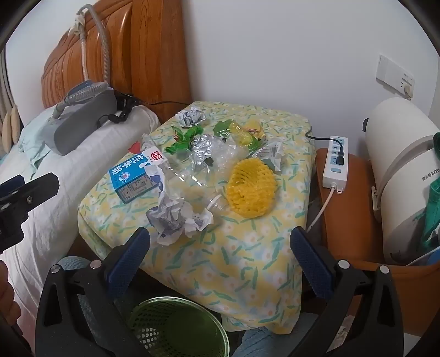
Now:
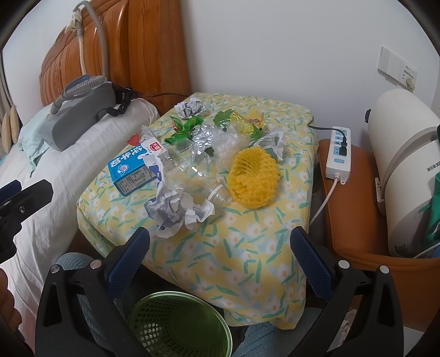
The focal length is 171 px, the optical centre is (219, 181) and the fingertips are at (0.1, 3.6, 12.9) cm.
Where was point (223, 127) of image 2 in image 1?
[222, 137]
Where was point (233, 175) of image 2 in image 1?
[232, 185]
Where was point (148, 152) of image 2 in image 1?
[149, 161]
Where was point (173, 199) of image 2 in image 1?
[173, 208]
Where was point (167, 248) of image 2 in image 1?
[167, 255]
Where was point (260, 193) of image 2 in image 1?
[257, 203]
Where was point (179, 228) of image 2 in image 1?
[179, 235]
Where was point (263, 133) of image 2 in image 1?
[261, 144]
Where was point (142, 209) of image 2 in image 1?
[143, 216]
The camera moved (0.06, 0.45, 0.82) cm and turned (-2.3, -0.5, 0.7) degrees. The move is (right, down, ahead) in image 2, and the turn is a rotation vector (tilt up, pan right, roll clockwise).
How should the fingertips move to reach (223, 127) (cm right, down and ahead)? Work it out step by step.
In image 1: (222, 137)
Lens distortion: small
With the camera's turn undone = (222, 137) rotated by (2.3, 0.5, -0.7) degrees = (223, 130)
Shift in y = 130 - 127 = 3 px, too small to triangulate
Depth ~ 34.5 cm
Right of the camera ~ 0.7 cm
Down from the camera ~ -11.2 cm
From the fingertips = (right, down, depth) - fingertips = (0.7, -11.2, 34.5) - (0.1, 3.6, 12.9) = (0.6, -14.8, 21.6) cm
Between the fingers? no
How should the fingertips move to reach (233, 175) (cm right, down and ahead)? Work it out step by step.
In image 1: (232, 185)
Lens distortion: small
With the camera's turn undone = (232, 185) rotated by (2.3, 0.5, -0.7) degrees = (234, 178)
Shift in y = 178 - 175 = 3 px, too small to triangulate
Depth ~ 23.5 cm
Right of the camera = (x - centre x) * depth / focal length = (233 - 219) * 23.5 / 171 = 1.9 cm
Down from the camera = (y - centre y) * depth / focal length = (175 - 181) * 23.5 / 171 = -0.8 cm
From the fingertips = (right, down, depth) - fingertips = (1.9, -0.8, 23.5) - (0.1, 3.6, 12.9) = (1.8, -4.4, 10.6) cm
Between the fingers? no
